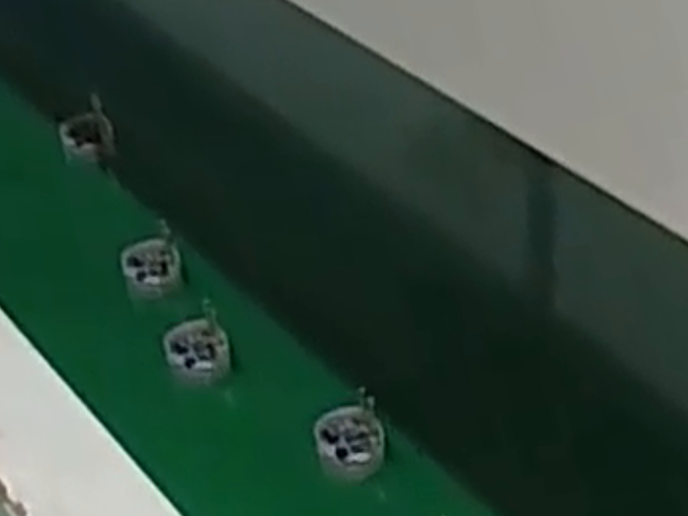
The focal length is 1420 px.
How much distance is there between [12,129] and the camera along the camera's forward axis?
32.08 inches

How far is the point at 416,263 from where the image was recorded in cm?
169.9

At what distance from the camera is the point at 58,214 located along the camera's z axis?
0.789 meters

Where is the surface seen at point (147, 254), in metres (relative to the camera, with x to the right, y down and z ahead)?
(-0.090, -0.002, 0.669)

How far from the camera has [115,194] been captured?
0.751 metres

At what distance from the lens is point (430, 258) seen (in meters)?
1.673

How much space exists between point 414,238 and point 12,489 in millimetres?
1121

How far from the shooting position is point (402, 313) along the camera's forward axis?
1.772 m

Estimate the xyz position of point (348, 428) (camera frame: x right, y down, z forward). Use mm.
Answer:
(2, 67, 555)

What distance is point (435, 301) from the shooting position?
172.9 centimetres

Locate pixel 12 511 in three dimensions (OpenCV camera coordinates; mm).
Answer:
(-122, 94, 538)

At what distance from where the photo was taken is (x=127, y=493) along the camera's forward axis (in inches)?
20.97

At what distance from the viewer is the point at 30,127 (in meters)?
0.806
